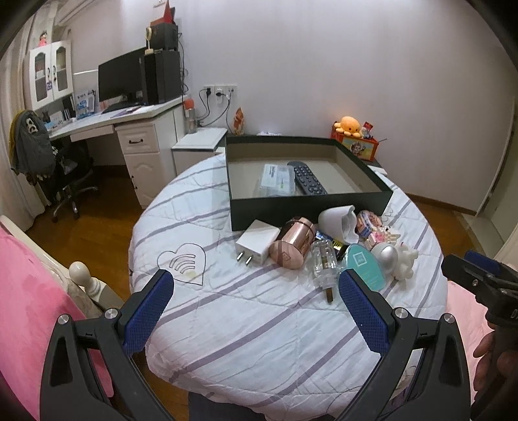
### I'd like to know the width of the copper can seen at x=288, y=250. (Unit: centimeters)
3.9 cm

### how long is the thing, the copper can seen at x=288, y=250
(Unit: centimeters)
6.7 cm

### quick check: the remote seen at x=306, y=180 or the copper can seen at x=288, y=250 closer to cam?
the copper can

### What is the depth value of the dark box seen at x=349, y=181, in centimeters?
40.3 cm

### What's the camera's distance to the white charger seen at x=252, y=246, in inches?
9.5 in

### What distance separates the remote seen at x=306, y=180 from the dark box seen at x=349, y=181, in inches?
4.7 in

